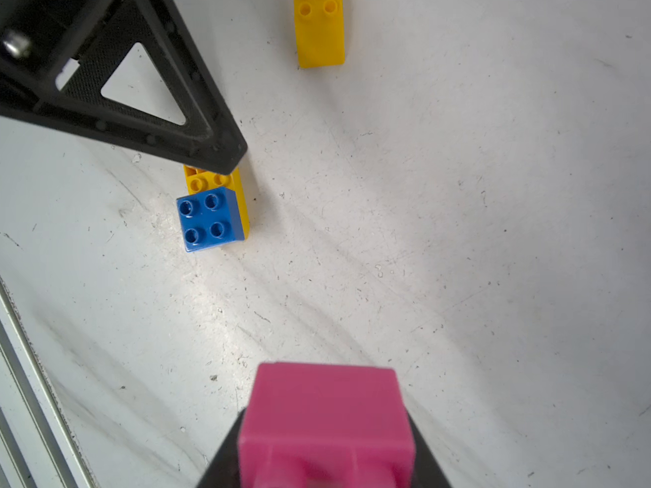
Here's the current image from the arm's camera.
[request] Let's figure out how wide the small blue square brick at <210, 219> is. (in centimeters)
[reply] 4 cm
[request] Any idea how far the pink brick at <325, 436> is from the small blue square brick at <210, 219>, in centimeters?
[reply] 16 cm
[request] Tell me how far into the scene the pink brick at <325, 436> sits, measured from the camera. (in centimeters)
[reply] 6 cm
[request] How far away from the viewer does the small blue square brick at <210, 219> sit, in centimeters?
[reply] 20 cm
